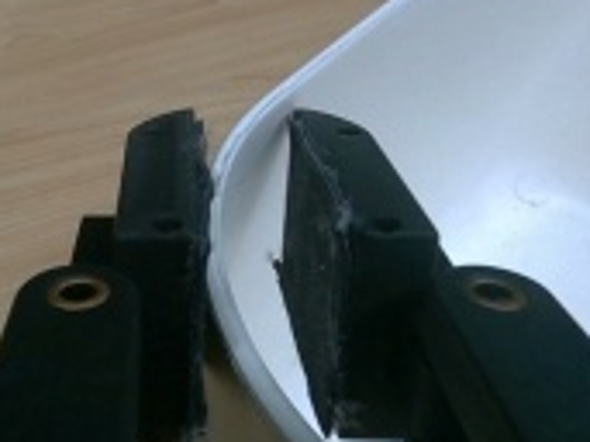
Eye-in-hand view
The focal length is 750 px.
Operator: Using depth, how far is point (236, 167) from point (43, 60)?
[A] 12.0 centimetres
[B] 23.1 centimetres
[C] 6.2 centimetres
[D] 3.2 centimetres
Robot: B
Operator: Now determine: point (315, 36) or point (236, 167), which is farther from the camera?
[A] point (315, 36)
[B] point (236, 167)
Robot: A
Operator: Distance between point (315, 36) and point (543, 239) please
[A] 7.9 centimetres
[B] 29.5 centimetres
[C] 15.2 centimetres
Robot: C
